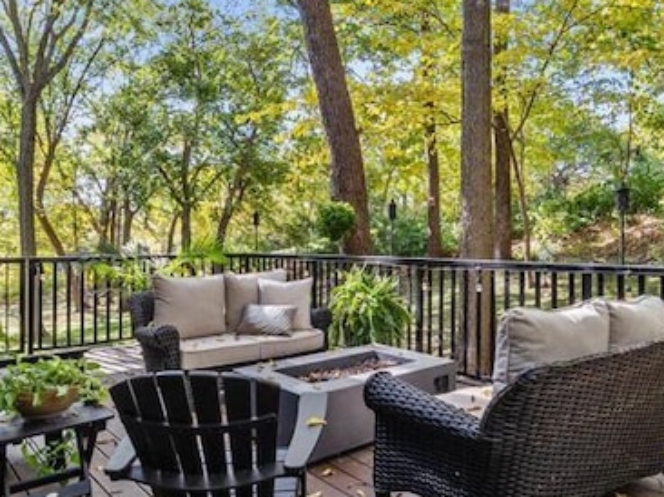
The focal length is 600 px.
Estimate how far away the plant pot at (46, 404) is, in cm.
236.7
